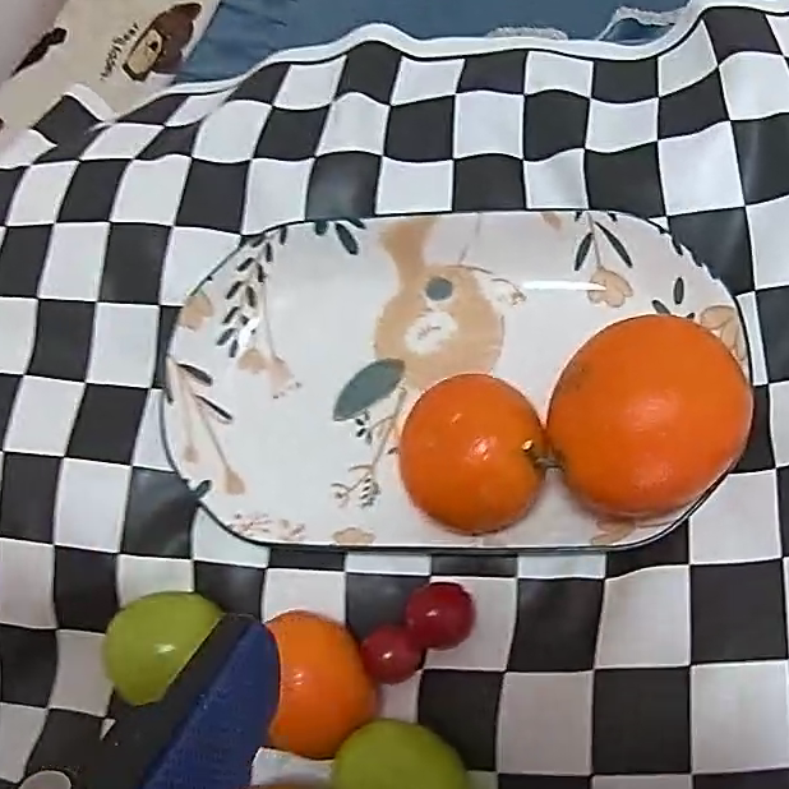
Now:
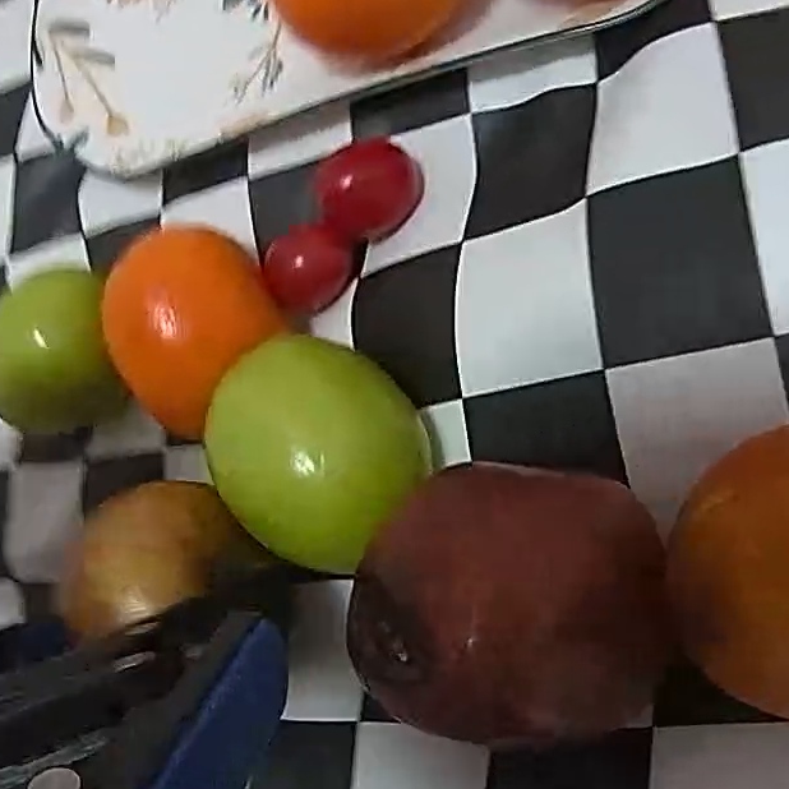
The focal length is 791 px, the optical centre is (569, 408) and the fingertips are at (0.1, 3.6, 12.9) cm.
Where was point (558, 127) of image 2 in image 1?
[576, 606]
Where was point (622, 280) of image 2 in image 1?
[610, 725]
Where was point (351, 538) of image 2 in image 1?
out of view
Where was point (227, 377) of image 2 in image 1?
[351, 738]
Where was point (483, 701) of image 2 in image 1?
out of view
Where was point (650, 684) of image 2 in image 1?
out of view
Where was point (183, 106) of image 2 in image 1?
[290, 488]
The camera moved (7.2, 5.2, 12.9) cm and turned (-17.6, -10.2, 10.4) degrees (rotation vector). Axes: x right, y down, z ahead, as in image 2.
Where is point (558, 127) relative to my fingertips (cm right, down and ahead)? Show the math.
Same point in image 1: (576, 606)
Lens distortion: too large to triangulate
Depth ~ 20.8 cm
Right of the camera ~ -0.3 cm
Down from the camera ~ -7.7 cm
Offset = (right, down, depth) - fingertips = (-0.3, -7.7, 20.8) - (0.1, 3.6, 12.9) = (-0.4, -11.3, 7.9) cm
Between the fingers? no
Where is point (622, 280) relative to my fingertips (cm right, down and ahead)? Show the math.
Same point in image 1: (610, 725)
Lens distortion: too large to triangulate
Depth ~ 17.6 cm
Right of the camera = (x - centre x) * depth / focal length = (622 - 569) * 17.6 / 791 = 1.2 cm
Down from the camera = (y - centre y) * depth / focal length = (280 - 408) * 17.6 / 791 = -2.8 cm
Offset = (right, down, depth) - fingertips = (1.2, -2.8, 17.6) - (0.1, 3.6, 12.9) = (1.1, -6.4, 4.7) cm
Between the fingers? no
